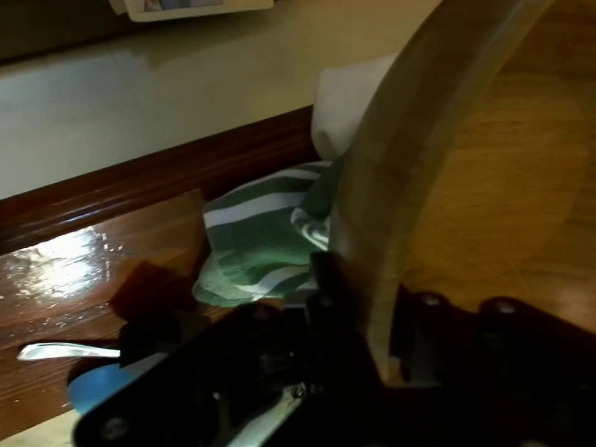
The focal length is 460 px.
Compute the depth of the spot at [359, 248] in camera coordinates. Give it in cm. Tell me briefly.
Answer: About 13.7 centimetres from the camera.
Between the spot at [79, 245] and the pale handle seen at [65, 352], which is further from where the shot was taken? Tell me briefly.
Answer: I'd go with the pale handle seen at [65, 352].
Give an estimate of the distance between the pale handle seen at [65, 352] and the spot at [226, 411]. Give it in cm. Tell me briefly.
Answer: My estimate is 30.3 centimetres.
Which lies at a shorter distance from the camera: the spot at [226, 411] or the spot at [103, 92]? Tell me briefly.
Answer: The spot at [226, 411], I think.
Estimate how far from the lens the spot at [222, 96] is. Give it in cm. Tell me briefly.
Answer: That's 53.0 centimetres.
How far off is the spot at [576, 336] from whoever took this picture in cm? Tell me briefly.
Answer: The depth is 11.4 centimetres.
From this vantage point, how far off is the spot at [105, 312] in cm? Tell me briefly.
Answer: Depth: 34.6 centimetres.
